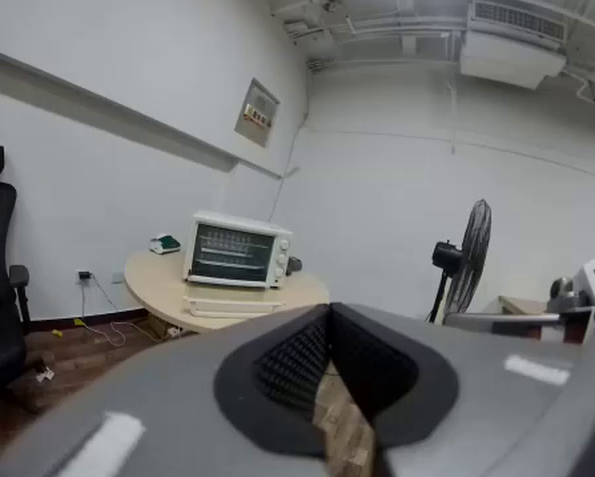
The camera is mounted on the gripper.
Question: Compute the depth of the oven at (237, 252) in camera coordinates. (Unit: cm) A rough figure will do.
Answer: Roughly 106 cm from the viewpoint.

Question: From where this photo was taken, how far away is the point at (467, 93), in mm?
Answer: The camera is 1341 mm from the point at (467, 93).

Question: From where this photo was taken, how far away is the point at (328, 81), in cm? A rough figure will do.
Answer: Roughly 209 cm.

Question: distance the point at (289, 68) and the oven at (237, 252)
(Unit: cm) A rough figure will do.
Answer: I'd say 211 cm.

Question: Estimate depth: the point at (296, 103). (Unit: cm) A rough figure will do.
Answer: It's about 209 cm away.

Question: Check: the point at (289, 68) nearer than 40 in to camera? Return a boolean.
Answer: false

